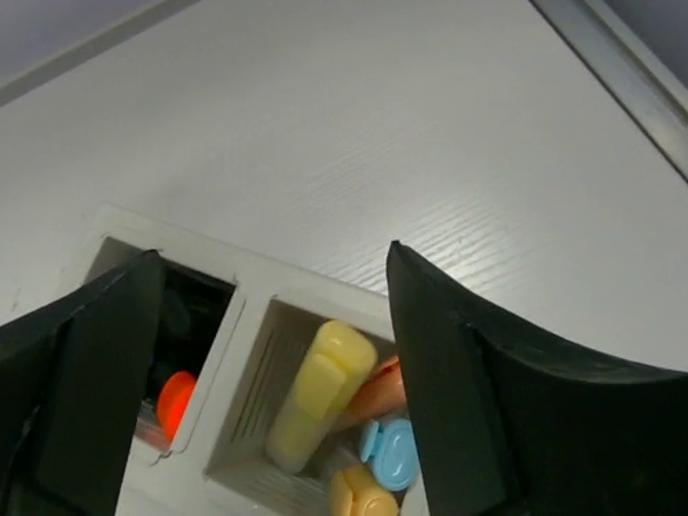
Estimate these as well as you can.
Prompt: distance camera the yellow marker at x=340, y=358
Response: 0.201 metres.

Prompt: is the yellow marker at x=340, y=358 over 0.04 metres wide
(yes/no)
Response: No.

